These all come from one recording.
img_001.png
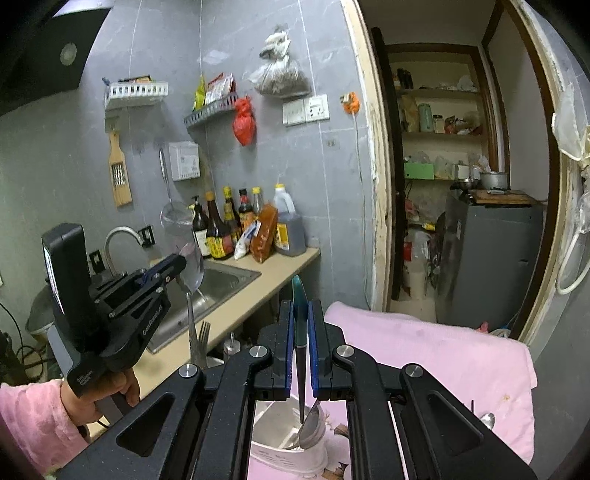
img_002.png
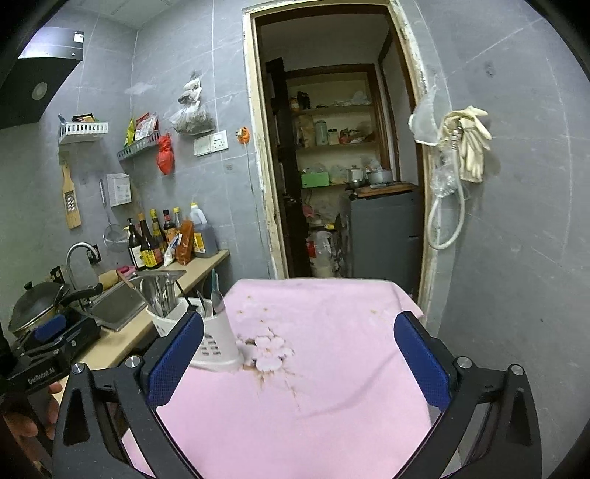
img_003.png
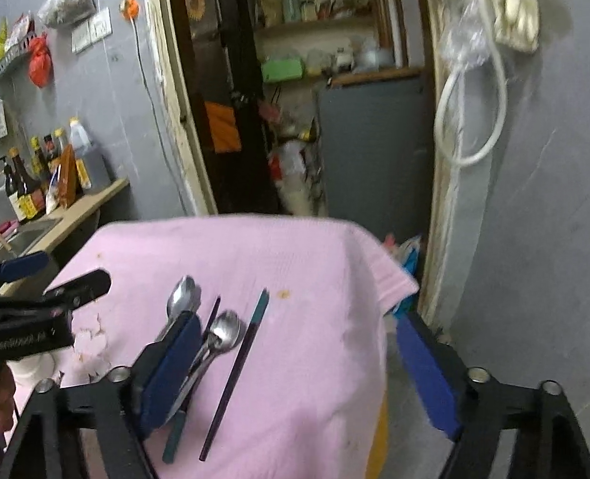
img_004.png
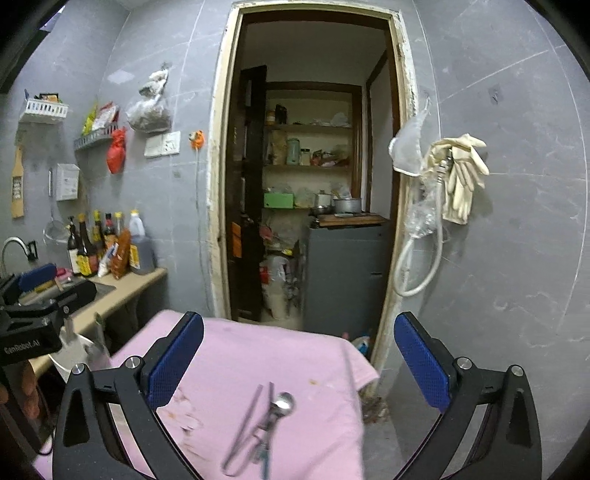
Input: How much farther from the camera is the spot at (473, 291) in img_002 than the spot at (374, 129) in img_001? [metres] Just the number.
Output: 0.091
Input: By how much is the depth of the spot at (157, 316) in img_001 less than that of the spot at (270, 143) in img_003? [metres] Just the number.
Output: 1.522
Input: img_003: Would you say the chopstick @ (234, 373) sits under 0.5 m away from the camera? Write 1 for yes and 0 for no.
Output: 1
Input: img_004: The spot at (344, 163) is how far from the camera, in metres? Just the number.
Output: 1.919
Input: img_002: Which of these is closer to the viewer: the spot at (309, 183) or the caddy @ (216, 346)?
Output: caddy @ (216, 346)
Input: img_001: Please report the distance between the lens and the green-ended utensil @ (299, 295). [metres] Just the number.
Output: 0.117
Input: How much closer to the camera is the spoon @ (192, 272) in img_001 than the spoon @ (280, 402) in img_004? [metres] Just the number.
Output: 0.076
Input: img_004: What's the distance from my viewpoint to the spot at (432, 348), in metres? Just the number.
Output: 0.072
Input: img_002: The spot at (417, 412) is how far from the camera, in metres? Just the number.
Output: 0.233
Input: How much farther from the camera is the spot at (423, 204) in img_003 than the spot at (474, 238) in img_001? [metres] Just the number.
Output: 0.325
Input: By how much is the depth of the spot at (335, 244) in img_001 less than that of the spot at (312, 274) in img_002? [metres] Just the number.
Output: 1.168
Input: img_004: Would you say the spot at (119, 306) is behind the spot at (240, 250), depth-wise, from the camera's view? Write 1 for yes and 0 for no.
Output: 0
